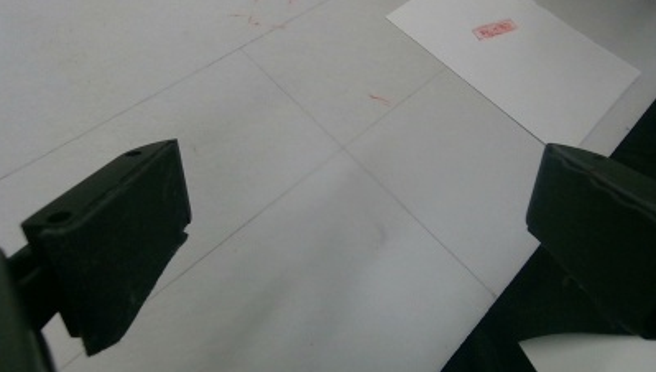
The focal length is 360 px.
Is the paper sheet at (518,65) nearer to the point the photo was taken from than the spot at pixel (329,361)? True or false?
False.

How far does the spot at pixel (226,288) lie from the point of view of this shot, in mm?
About 156 millimetres.

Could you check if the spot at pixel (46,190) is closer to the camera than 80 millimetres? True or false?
False.

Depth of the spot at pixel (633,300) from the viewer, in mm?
About 64 millimetres.

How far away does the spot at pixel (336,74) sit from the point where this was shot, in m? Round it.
About 0.22 metres.

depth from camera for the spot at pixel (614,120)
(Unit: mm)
About 223 millimetres.

